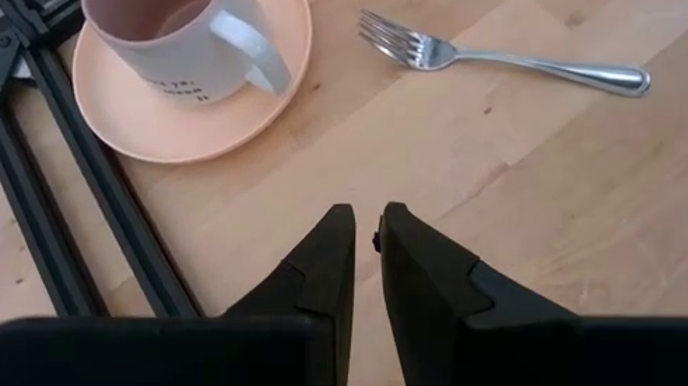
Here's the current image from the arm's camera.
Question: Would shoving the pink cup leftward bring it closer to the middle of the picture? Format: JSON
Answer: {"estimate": "no"}

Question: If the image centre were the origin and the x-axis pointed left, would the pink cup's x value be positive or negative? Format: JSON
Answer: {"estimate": "positive"}

